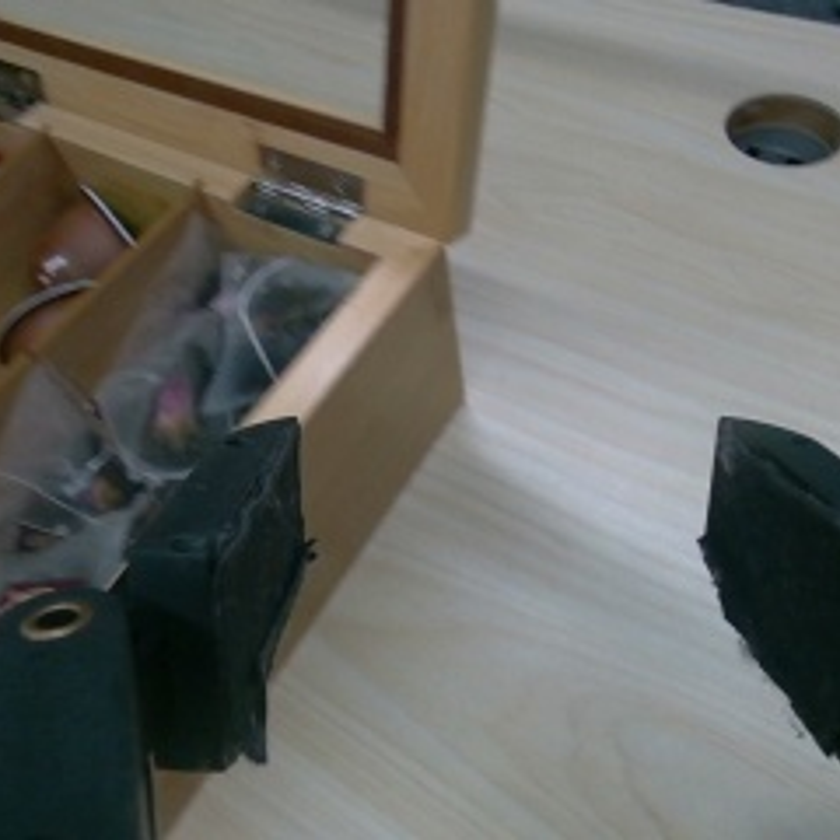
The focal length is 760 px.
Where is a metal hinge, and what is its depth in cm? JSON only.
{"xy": [302, 197], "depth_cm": 21.9}
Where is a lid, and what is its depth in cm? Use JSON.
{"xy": [386, 127], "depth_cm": 19.7}
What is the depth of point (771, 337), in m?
0.265
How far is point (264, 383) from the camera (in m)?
0.208
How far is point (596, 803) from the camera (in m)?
0.192
